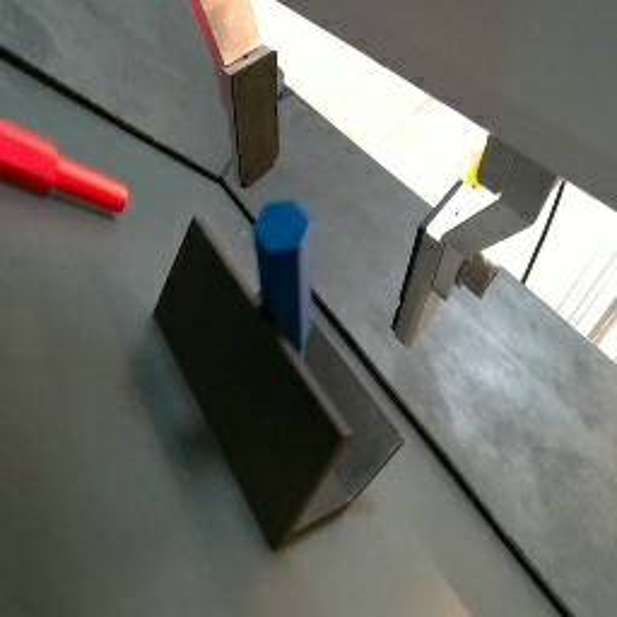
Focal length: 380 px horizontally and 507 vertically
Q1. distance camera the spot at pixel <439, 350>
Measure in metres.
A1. Around 0.386 m.

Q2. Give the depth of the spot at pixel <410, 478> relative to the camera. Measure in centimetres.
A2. About 27.6 cm.

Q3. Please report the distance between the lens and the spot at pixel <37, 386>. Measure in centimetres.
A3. About 13.2 cm.

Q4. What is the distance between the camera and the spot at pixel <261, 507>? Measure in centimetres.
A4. Estimated at 15.4 cm.

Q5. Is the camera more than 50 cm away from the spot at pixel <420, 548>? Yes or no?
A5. No

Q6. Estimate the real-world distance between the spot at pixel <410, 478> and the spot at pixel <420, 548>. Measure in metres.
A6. Looks like 0.060 m.

